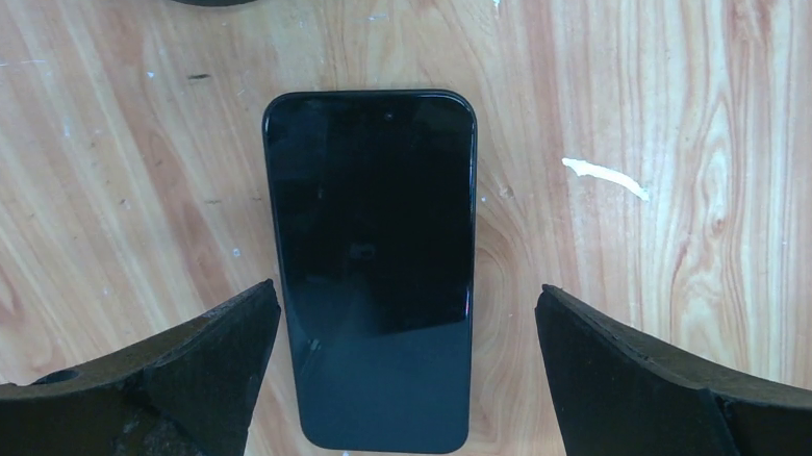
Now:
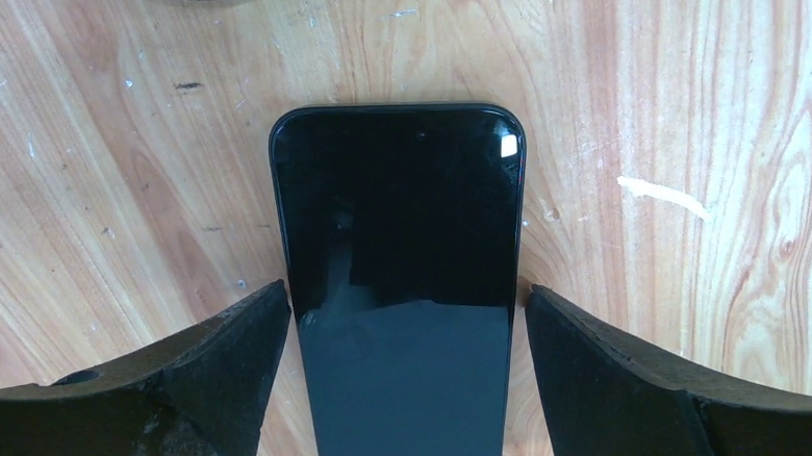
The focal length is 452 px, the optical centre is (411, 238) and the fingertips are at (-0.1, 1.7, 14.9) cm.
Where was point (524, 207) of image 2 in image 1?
[479, 187]
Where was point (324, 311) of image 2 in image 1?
[308, 284]
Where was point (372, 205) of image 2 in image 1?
[348, 177]
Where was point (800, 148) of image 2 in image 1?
[719, 134]
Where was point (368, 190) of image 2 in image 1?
[344, 163]
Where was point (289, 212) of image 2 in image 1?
[278, 187]
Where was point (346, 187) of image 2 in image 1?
[326, 161]
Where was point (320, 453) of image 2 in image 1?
[302, 420]
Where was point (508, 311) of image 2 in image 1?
[469, 290]
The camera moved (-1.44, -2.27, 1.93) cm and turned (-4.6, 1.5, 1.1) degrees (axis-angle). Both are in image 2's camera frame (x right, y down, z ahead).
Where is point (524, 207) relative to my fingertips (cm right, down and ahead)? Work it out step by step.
In image 1: (479, 187)
Lens distortion: small
With the camera's turn undone = (479, 187) rotated by (4.6, -1.5, -1.1) degrees = (466, 149)
Shift in x = 466 − 524 = -58 px
Pixels from centre = 466 − 411 = 55 px
Depth = (focal length × move right − pixels from centre × move ahead) / shift = (452 × (-1.44) − 55 × 1.93) / (-58) = (-650.88 − 106.15) / (-58) = -757.03 / (-58) = 13.1 cm
Right of the camera = (x − centre x) × depth / focal length = (524 − 411) × 13.1 / 452 = 3.3 cm
Down from the camera = (y − centre y) × depth / focal length = (207 − 238) × 13.1 / 452 = -0.9 cm
Offset = (right, down, depth) − fingertips = (3.3, -0.9, 13.1) − (-0.1, 1.7, 14.9) = (3.4, -2.6, -1.8) cm
If I closed now, would that point be between the fingertips? no
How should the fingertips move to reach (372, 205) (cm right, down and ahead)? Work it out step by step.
In image 1: (348, 177)
Lens distortion: small
With the camera's turn undone = (348, 177) rotated by (4.6, -1.5, -1.1) degrees = (333, 141)
Shift in y = 141 − 205 = -64 px
Pixels from centre = 141 − 238 = -97 px
Depth = (focal length × move down − pixels from centre × move ahead) / shift = (452 × (-2.27) − (-97) × 1.93) / (-64) = (-1026.04 − (-187.21)) / (-64) = -838.83 / (-64) = 13.1 cm
Right of the camera = (x − centre x) × depth / focal length = (372 − 411) × 13.1 / 452 = -1.1 cm
Down from the camera = (y − centre y) × depth / focal length = (205 − 238) × 13.1 / 452 = -1.0 cm
Offset = (right, down, depth) − fingertips = (-1.1, -1.0, 13.1) − (-0.1, 1.7, 14.9) = (-1.0, -2.7, -1.8) cm
If I closed now, would that point be between the fingertips? no
